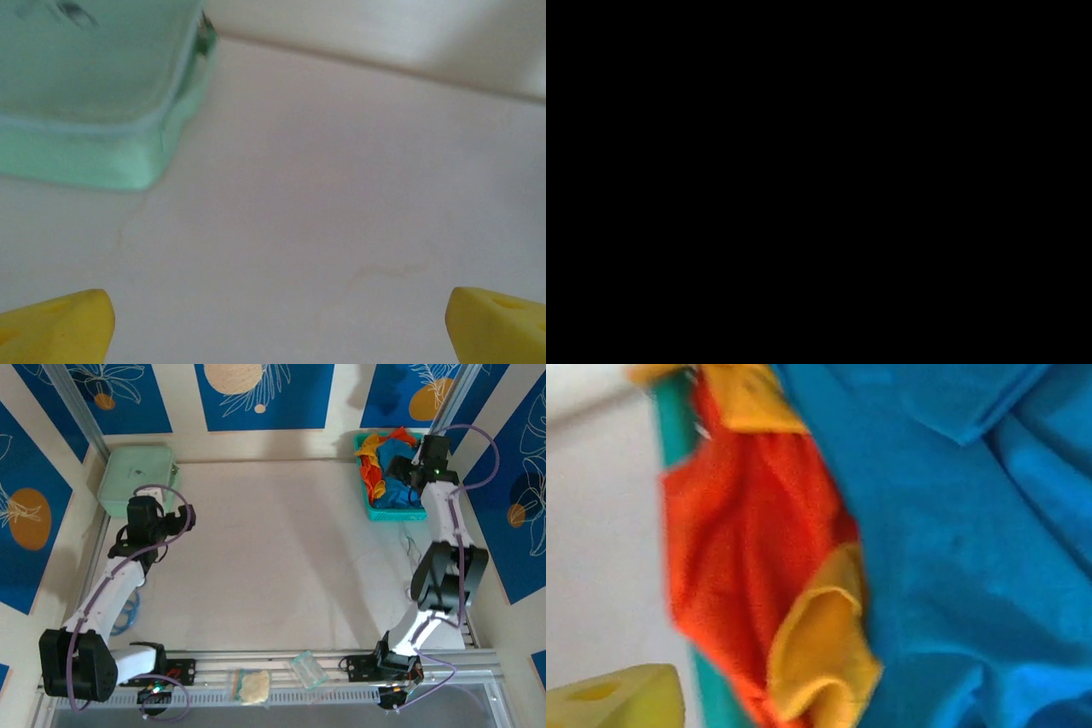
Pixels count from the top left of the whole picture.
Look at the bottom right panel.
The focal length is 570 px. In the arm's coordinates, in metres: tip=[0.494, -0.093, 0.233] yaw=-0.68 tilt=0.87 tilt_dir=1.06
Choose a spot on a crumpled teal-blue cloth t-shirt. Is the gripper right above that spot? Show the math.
Crumpled teal-blue cloth t-shirt: at (1039, 477)
Going straight down, the gripper lands at: (960, 709)
Gap right in the picture ≈ 0.031 m
Gap up in the picture ≈ 0.067 m
Picture right, in the arm's axes = (cos(yaw), sin(yaw)) = (cos(-0.68), sin(-0.68)) = (0.778, -0.629)
Picture up, in the arm's axes = (-sin(yaw), cos(yaw)) = (0.629, 0.778)
Move = gap right * picture right + gap up * picture up = 0.031 * (0.778, -0.629) + 0.067 * (0.629, 0.778) = (0.066, 0.033) m
New position = tip + move = (0.494, -0.093) + (0.066, 0.033) = (0.560, -0.060) m
Length of the move = sqrt(0.066^2 + 0.033^2) = 0.074 m
Lined up (within 0.02 m)? 0.074 >= 0.02, so no
